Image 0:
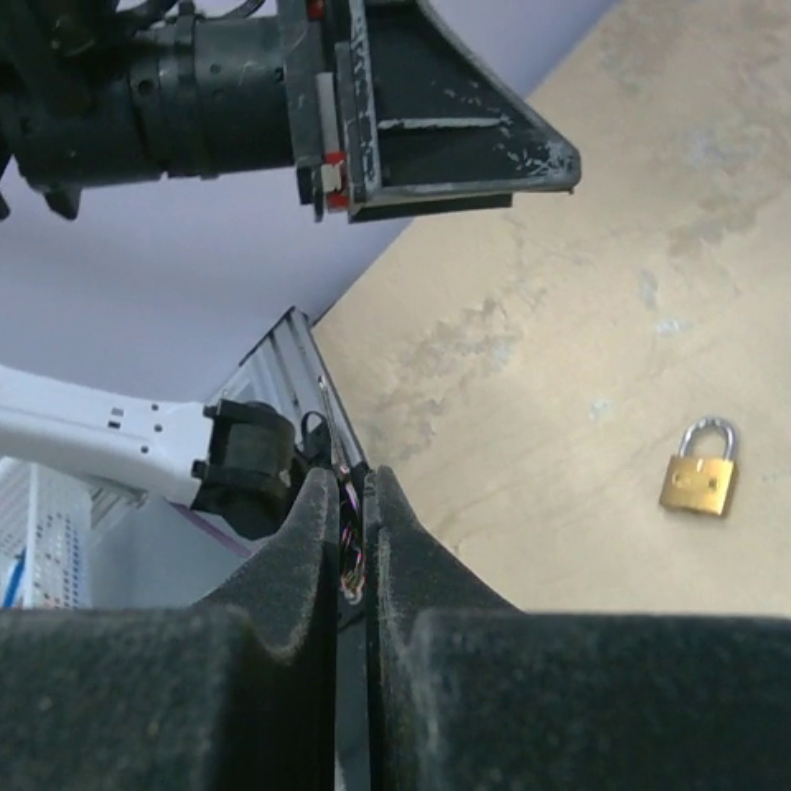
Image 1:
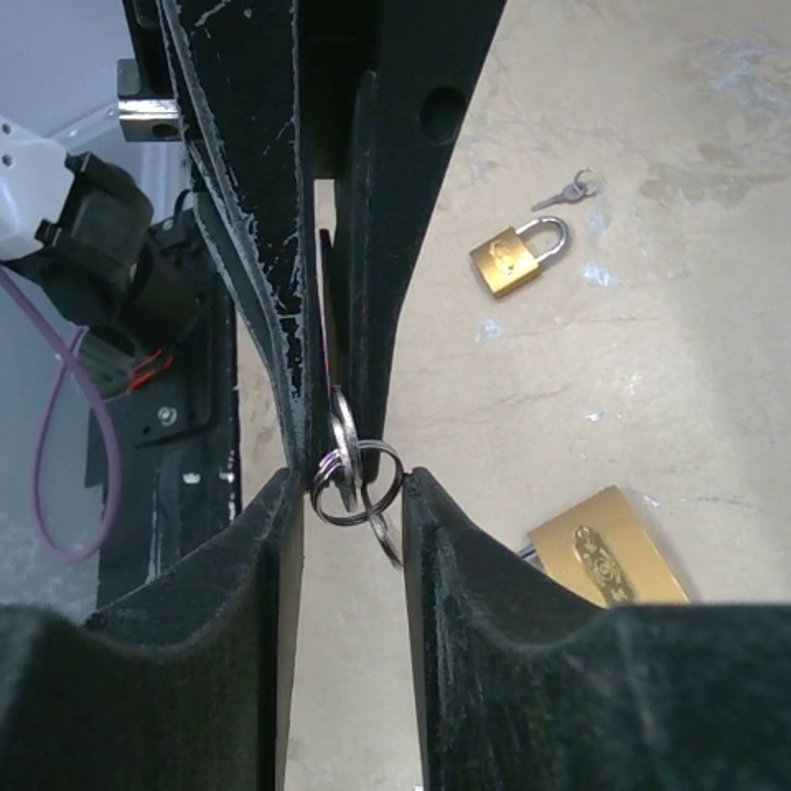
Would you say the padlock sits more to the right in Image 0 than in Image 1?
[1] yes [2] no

1

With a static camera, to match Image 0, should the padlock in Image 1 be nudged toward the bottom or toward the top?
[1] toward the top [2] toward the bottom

2

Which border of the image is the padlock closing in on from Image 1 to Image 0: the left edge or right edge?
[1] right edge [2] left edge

1

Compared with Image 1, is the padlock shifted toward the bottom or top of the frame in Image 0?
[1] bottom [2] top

1

